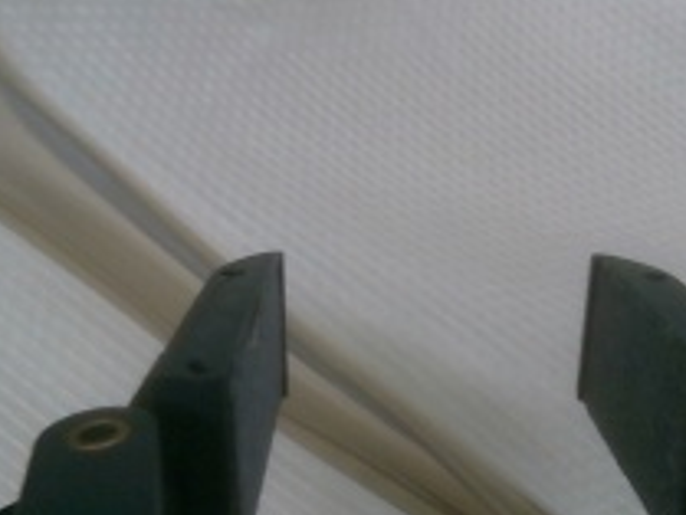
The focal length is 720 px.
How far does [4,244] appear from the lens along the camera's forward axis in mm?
189

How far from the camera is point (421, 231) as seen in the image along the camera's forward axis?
0.624ft

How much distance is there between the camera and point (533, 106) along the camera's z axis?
209 mm

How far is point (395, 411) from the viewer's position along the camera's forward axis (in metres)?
0.171

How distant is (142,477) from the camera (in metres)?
0.062

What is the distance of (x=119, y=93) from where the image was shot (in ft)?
0.670

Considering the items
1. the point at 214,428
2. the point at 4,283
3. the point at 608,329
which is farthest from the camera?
the point at 4,283

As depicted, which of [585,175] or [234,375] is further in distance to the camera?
[585,175]

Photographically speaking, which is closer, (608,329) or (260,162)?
(608,329)

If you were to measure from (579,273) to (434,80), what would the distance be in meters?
0.072

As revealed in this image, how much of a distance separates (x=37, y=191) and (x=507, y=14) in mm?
149

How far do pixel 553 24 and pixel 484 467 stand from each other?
0.138 metres

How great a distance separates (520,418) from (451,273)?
0.040 meters

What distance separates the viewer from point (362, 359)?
17.6 cm

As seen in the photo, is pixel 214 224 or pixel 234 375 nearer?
pixel 234 375

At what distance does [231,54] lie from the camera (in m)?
0.213

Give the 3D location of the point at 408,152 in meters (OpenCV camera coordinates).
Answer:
(0.019, -0.030, 0.201)

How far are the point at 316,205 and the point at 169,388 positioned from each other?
0.123 meters

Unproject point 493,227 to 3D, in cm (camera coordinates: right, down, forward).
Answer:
(4.1, -0.8, 19.1)

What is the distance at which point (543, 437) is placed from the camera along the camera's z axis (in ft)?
0.555

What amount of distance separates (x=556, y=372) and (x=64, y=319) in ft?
0.403

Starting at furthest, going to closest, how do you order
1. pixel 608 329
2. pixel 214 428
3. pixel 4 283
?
pixel 4 283 → pixel 608 329 → pixel 214 428

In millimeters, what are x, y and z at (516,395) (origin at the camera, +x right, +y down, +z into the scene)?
(43, 34, 173)
